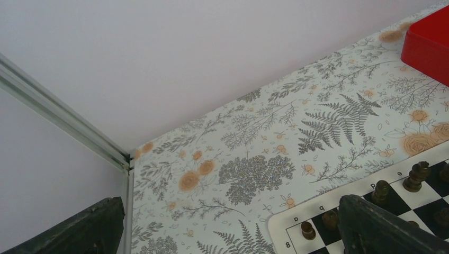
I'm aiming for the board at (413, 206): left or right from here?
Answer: I'm going with right.
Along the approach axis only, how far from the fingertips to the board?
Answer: The board is 13.9 cm ahead.
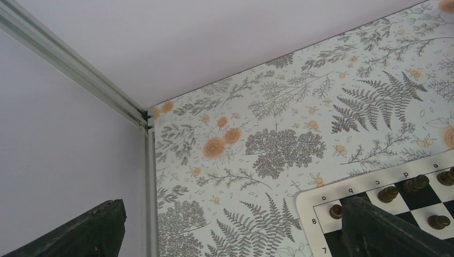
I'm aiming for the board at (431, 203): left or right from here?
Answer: I'm going with right.
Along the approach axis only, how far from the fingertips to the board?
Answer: The board is 15.3 cm ahead.
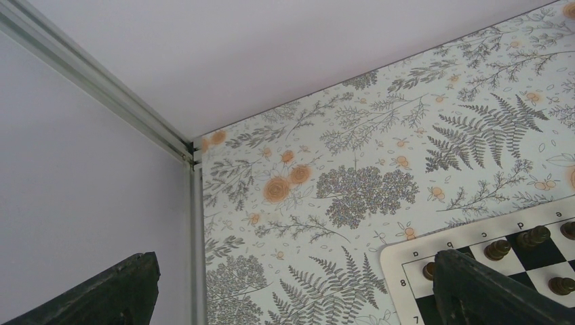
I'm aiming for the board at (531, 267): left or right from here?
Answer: I'm going with right.
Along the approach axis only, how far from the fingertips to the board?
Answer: The board is 15.1 cm ahead.
